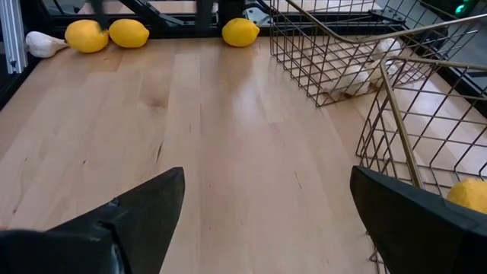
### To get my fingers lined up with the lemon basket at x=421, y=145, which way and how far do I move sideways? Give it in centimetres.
23.4 cm right.

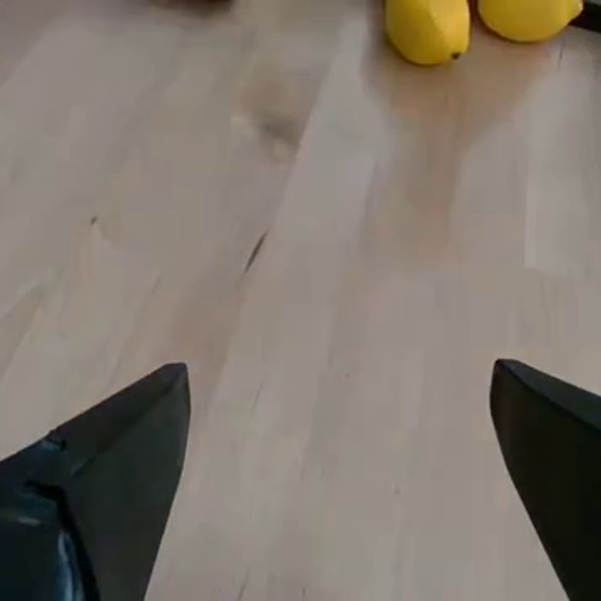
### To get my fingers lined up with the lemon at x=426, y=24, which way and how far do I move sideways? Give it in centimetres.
8.4 cm right.

